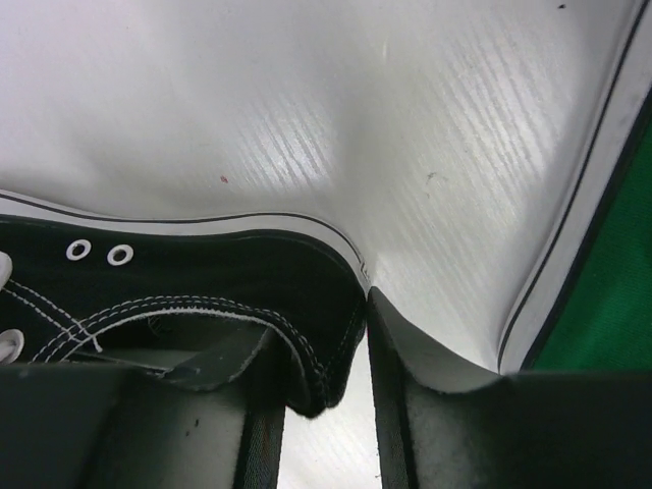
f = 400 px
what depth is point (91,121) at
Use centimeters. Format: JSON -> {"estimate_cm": 16.2}
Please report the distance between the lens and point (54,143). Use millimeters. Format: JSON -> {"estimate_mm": 168}
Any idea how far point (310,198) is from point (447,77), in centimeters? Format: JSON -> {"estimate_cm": 6.8}
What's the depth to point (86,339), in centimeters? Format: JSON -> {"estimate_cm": 13.7}
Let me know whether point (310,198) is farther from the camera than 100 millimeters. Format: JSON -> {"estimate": true}
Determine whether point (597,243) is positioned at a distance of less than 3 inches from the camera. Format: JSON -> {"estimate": false}
